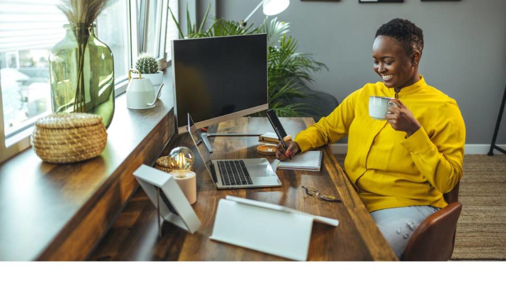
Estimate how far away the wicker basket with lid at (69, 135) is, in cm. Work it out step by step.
Opposite edges: (31, 138), (107, 138)
Physical size ≈ 18.7 cm
Size in the image = 107 - 31 = 76 px
Focal length ≈ 480 px
Depth = focal length · physical size / size in the image = 480 · 18.7 / 76 = 118.1 cm
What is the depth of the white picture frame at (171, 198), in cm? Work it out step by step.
Opposite edges: (148, 165), (185, 230)
Physical size ≈ 17.6 cm
Size in the image = √((185 - 148)² + (230 - 165)²) = 75 px
Depth = focal length · physical size / size in the image = 480 · 17.6 / 75 = 112.6 cm
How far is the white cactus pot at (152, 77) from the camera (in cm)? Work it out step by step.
Opposite edges: (141, 75), (163, 75)
Physical size ≈ 11.0 cm
Size in the image = 163 - 141 = 22 px
Depth = focal length · physical size / size in the image = 480 · 11.0 / 22 = 240.0 cm
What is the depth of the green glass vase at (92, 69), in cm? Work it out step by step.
Opposite edges: (64, 25), (107, 128)
Physical size ≈ 33.0 cm
Size in the image = √((107 - 64)² + (128 - 25)²) = 112 px
Depth = focal length · physical size / size in the image = 480 · 33.0 / 112 = 141.4 cm
